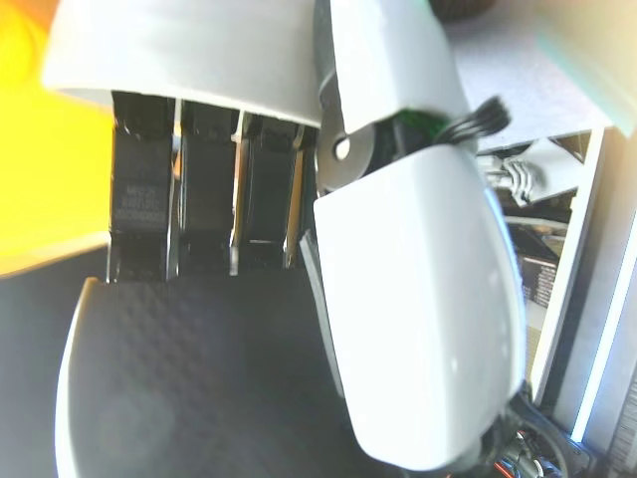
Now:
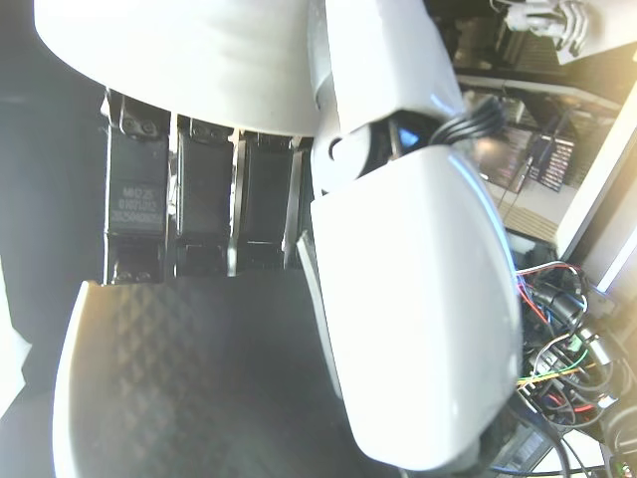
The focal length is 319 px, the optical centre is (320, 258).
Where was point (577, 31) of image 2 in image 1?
[524, 183]
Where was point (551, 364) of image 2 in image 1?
out of view
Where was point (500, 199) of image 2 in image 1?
hidden
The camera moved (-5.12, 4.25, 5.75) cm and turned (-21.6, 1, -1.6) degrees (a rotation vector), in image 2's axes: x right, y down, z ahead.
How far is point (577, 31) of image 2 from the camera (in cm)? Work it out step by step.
Same point in image 1: (524, 183)
Lens distortion: too large to triangulate
Depth ≈ 87.7 cm
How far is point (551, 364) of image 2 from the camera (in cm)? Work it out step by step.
Same point in image 1: out of view, so can't triangulate
Depth ≈ 37.1 cm
